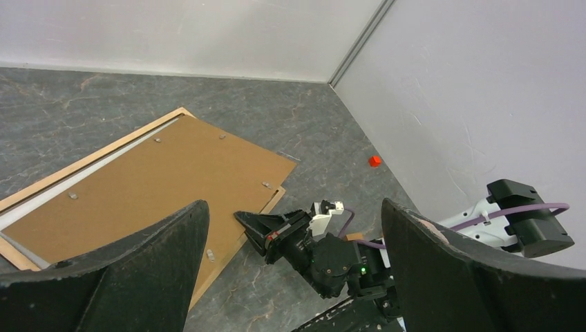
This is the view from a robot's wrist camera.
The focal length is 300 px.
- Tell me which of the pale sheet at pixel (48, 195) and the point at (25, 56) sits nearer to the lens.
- the pale sheet at pixel (48, 195)
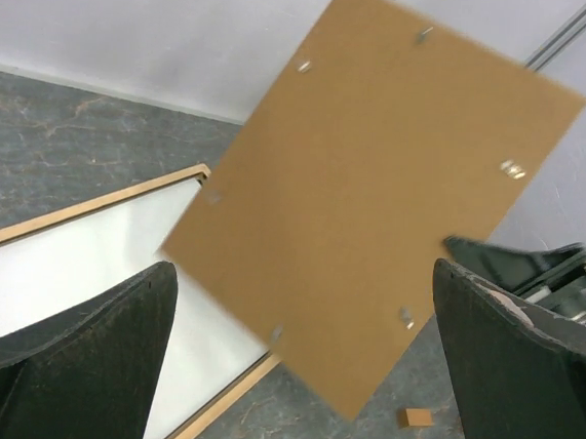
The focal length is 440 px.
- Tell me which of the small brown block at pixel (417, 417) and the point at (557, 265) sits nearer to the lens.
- the point at (557, 265)
